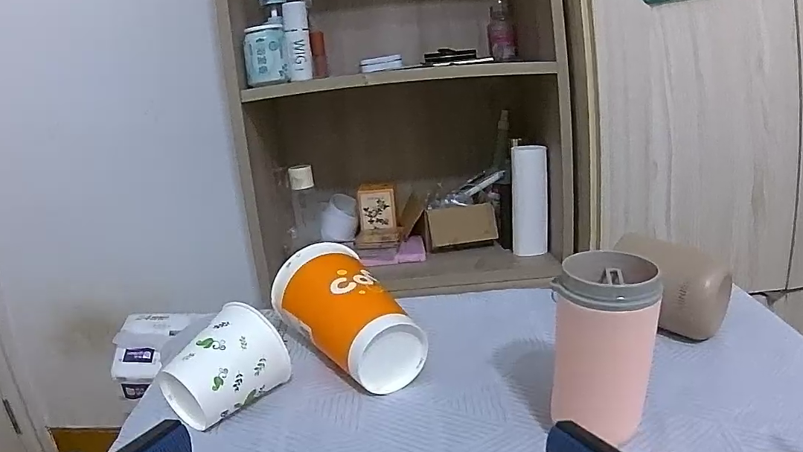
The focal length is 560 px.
The pink cup seen at [609, 295] and the orange paper cup seen at [324, 291] differ in depth, and the closer of them is the pink cup.
The distance between the camera and the white leaf-print paper cup seen at [237, 358] comes out to three hundred eighty-three millimetres.
The physical width of the orange paper cup seen at [324, 291] comes out to sixty-eight millimetres.
The white leaf-print paper cup seen at [237, 358] has a width of sixty-three millimetres.
